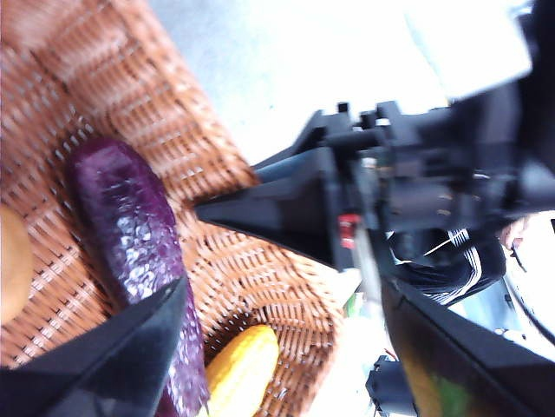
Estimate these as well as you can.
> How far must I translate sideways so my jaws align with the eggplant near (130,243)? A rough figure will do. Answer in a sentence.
Relative to the jaws, the side-to-side position of the eggplant near (130,243) is 78mm left.
